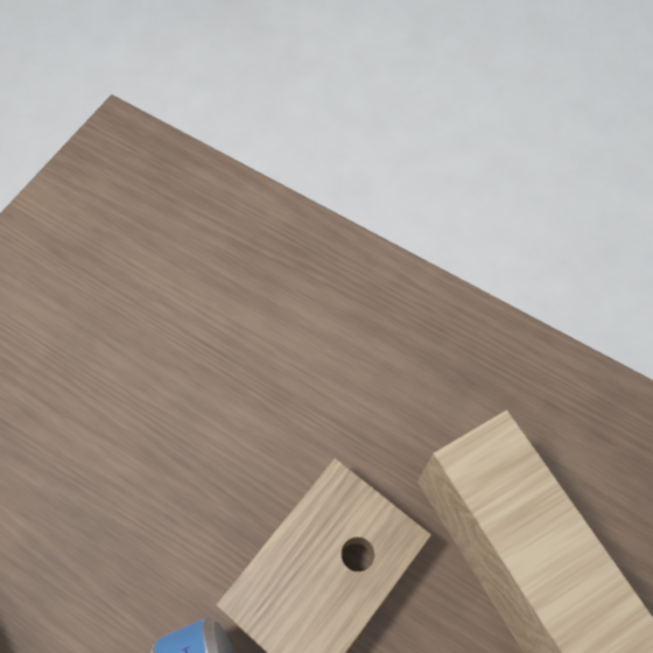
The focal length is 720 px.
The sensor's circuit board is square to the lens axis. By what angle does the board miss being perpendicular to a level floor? About 67 degrees
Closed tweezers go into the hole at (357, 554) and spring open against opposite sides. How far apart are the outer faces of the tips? About 0.019 meters
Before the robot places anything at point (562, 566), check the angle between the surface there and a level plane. About 0 degrees
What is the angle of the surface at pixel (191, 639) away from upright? About 37 degrees
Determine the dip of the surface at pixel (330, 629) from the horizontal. About 0 degrees
